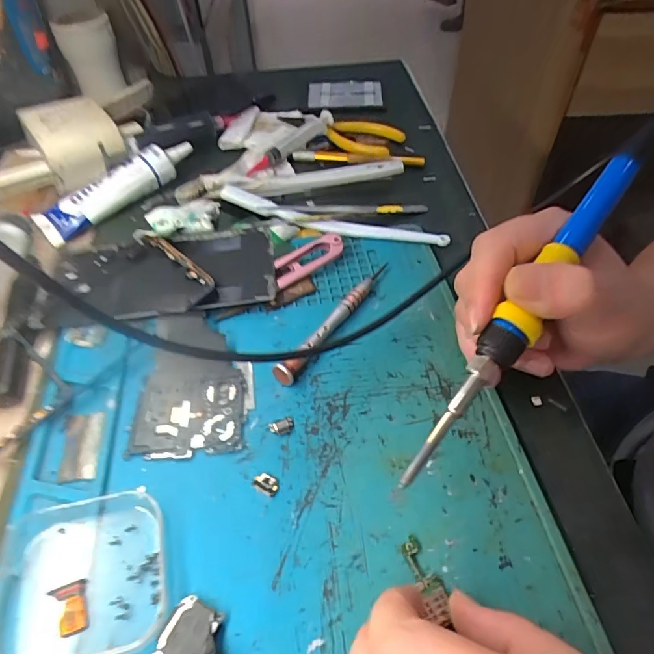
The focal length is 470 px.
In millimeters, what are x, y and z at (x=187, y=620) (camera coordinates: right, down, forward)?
(-56, 119, 190)

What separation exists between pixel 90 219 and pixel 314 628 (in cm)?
33.0

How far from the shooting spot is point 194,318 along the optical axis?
288mm

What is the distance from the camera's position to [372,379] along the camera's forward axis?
27.0 centimetres

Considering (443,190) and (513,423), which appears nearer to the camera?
(513,423)

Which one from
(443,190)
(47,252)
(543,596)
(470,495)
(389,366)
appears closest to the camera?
(543,596)

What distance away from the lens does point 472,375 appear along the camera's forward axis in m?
0.207

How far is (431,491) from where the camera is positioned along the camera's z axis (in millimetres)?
225

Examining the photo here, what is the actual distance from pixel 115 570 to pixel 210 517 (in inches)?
1.74

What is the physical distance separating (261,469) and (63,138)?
297mm

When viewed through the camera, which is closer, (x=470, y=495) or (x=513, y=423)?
(x=470, y=495)

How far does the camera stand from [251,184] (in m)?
0.391

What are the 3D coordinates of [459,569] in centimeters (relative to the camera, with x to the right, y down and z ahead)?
(5.8, 10.5, 20.4)

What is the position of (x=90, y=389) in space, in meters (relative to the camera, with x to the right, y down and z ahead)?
(-0.134, 0.035, 0.268)

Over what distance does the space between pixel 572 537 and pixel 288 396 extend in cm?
15.2

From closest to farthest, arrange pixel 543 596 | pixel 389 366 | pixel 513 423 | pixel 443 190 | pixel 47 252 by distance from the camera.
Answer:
pixel 543 596 < pixel 513 423 < pixel 389 366 < pixel 47 252 < pixel 443 190

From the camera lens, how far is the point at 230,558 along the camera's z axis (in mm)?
210

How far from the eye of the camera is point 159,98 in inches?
22.43

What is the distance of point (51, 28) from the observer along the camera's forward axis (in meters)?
0.456

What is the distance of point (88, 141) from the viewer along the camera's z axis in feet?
1.200

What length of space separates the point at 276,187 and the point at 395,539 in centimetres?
27.5

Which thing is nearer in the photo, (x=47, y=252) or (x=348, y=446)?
(x=348, y=446)

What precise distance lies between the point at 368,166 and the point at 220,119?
0.516 ft
